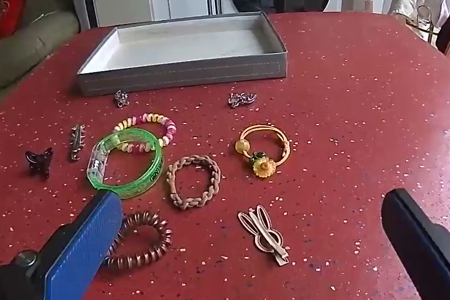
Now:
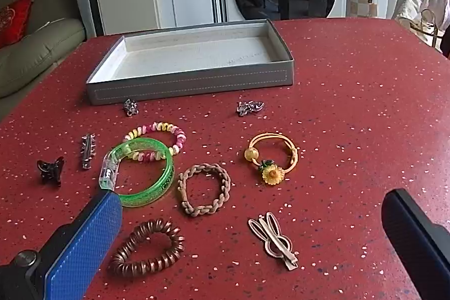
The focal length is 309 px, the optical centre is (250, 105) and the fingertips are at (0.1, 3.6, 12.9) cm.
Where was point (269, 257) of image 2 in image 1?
[259, 251]
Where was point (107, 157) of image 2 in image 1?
[96, 148]
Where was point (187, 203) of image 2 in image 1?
[175, 195]
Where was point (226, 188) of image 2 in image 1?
[216, 180]
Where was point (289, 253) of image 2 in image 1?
[280, 248]
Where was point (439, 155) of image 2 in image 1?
[434, 149]
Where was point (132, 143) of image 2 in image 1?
[121, 135]
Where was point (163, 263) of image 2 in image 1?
[150, 256]
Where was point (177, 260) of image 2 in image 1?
[164, 254]
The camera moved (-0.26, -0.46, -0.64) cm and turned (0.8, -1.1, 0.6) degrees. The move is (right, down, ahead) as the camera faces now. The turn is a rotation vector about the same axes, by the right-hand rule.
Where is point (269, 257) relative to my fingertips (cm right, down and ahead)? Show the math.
In image 1: (259, 251)
Lens distortion: too large to triangulate
Depth ~ 20.6 cm
Right of the camera ~ 1.4 cm
Down from the camera ~ 11.1 cm
From the fingertips = (right, down, depth) - fingertips = (1.4, 11.1, 20.6) - (0.1, 3.6, 12.9) = (1.3, 7.5, 7.7) cm
Between the fingers? no
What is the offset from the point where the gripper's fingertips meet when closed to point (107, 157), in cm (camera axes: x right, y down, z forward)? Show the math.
In image 1: (96, 148)
Lens distortion: too large to triangulate
Depth ~ 27.9 cm
Right of the camera ~ -14.1 cm
Down from the camera ~ 5.1 cm
From the fingertips = (right, down, depth) - fingertips = (-14.1, 5.1, 27.9) - (0.1, 3.6, 12.9) = (-14.2, 1.5, 15.0) cm
Between the fingers? no
